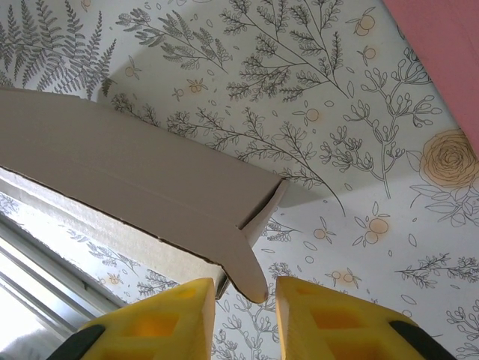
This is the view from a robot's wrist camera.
### Quick one: in the hand's frame, is the pink cardboard blank up or down from the tool line, and how far? A rough figure will do. Tell me briefly.
Roughly 0.08 m up.

### Determine the axial distance between the fingertips and the pink cardboard blank. A rough figure will do. Tell me briefly.
Roughly 0.13 m.

### how far left-right is the pink cardboard blank relative to the hand
A rough figure will do. Tell me briefly.
Around 0.12 m right.

